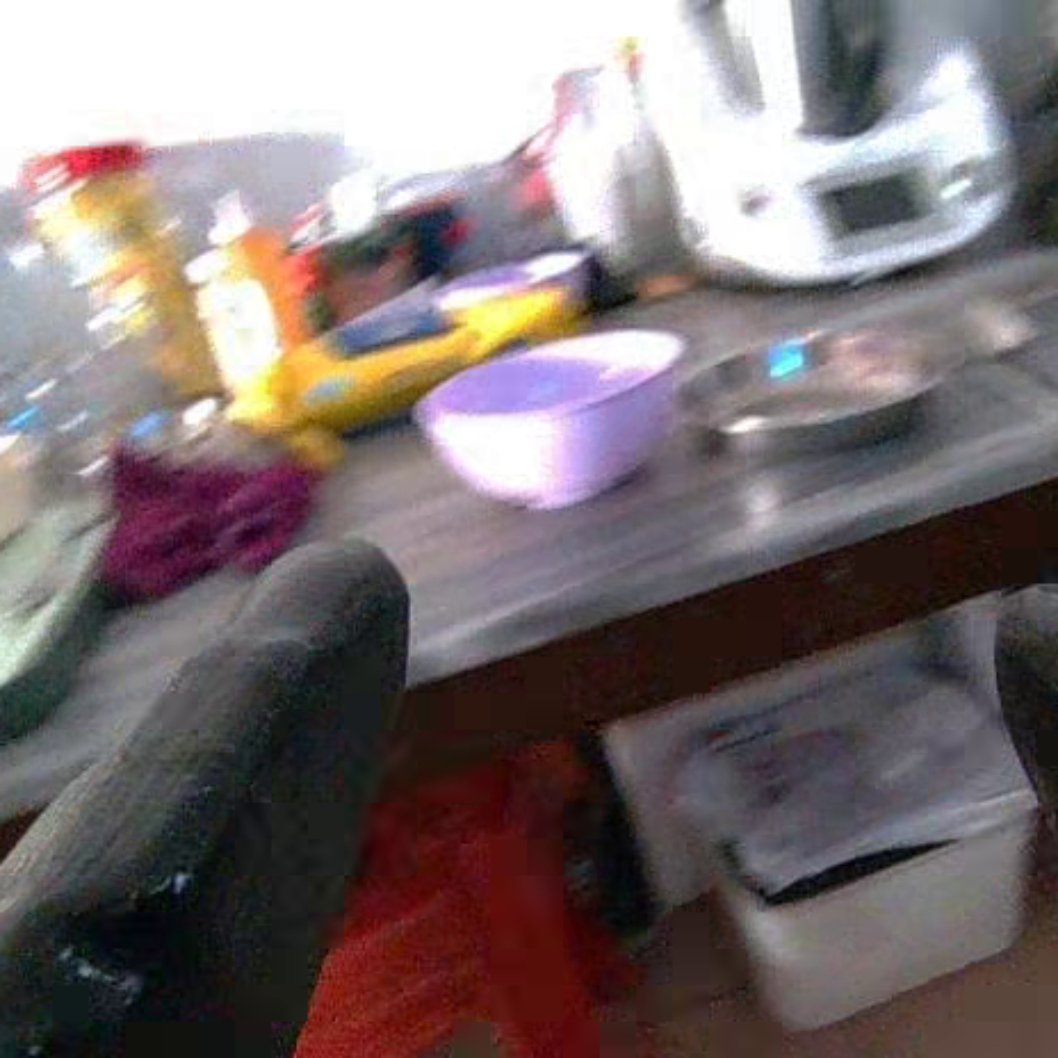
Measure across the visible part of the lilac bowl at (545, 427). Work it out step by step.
Physical span: about 12.3 cm
Edges: (442, 456), (673, 393)
Span in the image = sqrt((673 - 442)^2 + (456 - 393)^2) = 239 px
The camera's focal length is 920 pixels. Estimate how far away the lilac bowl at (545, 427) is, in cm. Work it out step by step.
Distance = focal length * physical span / span in the image = 920 * 12.3 / 239 = 47.3 cm
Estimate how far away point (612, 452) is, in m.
0.466
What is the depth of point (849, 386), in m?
0.552
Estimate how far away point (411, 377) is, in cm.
67.4
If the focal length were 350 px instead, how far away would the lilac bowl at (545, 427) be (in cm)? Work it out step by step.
Distance = focal length * physical span / span in the image = 350 * 12.3 / 239 = 18.0 cm
